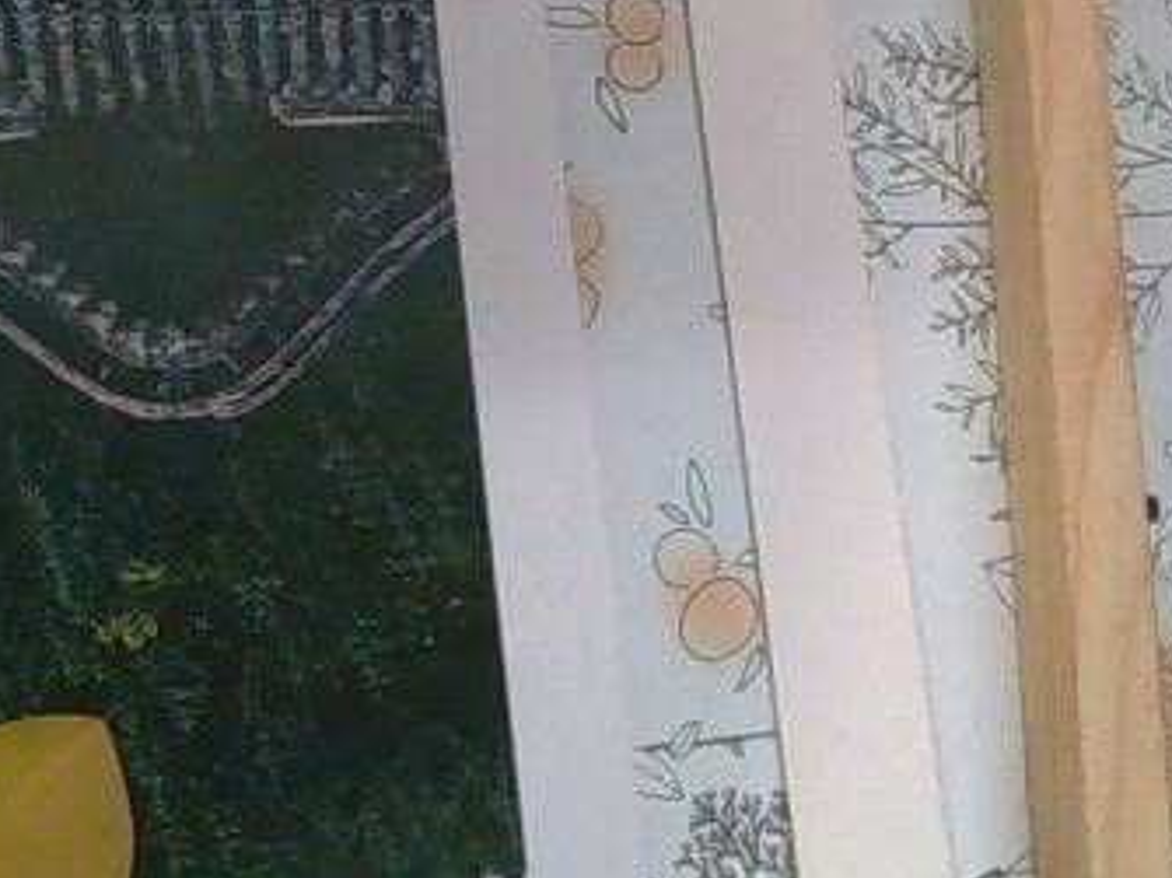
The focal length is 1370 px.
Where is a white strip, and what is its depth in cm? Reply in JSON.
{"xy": [530, 362], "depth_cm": 19.6}
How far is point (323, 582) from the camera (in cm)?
18.1
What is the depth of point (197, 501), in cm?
17.8
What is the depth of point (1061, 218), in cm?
21.8
